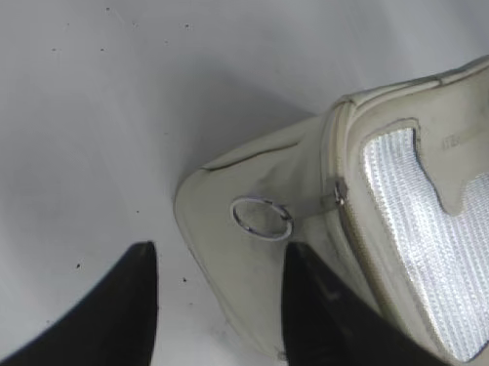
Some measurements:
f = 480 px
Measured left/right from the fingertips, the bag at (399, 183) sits 79mm to the right.
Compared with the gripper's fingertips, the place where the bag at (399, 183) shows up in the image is higher.
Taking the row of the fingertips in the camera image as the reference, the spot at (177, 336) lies below it.
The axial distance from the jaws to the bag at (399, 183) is 91mm.
